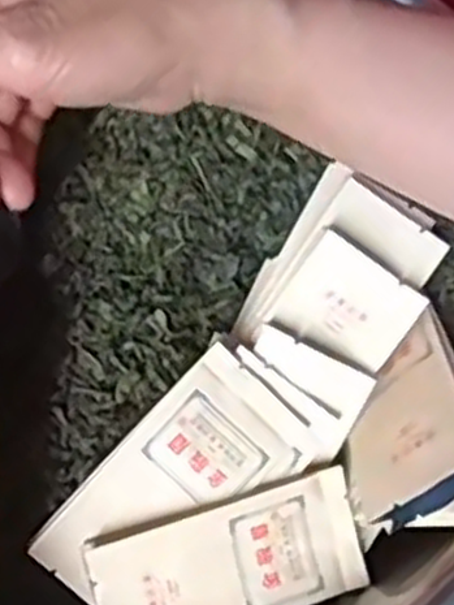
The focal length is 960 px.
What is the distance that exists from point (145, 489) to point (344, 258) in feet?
0.408

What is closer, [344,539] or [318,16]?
[318,16]

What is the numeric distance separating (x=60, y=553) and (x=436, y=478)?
0.146 meters

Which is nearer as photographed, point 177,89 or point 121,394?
point 177,89

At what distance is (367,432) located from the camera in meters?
0.391

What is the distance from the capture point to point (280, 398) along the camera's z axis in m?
0.387

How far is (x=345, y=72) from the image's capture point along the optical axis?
337 mm

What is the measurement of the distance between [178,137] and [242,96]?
88 mm

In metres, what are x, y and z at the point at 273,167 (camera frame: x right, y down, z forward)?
(0.020, -0.060, 0.434)

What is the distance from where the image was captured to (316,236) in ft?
1.329

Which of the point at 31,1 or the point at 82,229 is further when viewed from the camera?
the point at 82,229

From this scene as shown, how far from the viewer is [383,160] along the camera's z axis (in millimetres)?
361

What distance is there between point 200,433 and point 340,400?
0.061 m

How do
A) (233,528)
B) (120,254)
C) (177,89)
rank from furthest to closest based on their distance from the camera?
1. (120,254)
2. (233,528)
3. (177,89)

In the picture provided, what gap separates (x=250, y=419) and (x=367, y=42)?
5.79 inches

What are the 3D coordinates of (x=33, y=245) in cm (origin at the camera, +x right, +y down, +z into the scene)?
(-8.9, -2.6, 43.8)

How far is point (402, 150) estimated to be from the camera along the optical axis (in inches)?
13.93

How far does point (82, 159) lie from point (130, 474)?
152mm

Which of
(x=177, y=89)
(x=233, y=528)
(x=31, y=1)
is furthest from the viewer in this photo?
(x=233, y=528)

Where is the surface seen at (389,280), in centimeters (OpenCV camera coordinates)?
(6.6, -0.9, 40.1)

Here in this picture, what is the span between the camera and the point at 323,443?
0.392 meters

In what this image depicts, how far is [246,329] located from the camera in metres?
0.408

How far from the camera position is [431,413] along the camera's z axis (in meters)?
0.367
